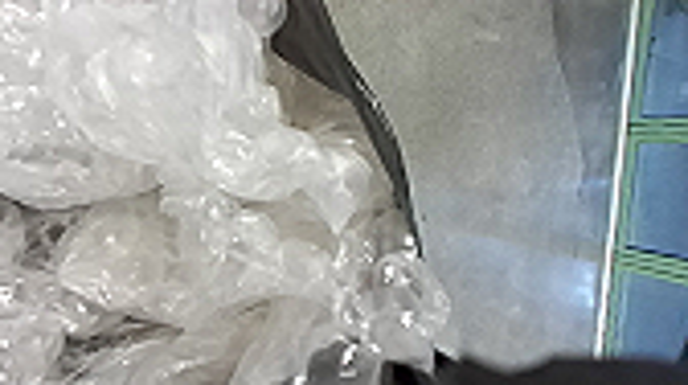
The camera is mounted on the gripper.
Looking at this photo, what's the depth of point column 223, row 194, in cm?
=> 12.8 cm
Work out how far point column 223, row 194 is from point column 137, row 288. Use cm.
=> 7.5 cm
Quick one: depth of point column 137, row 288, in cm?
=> 16.5 cm
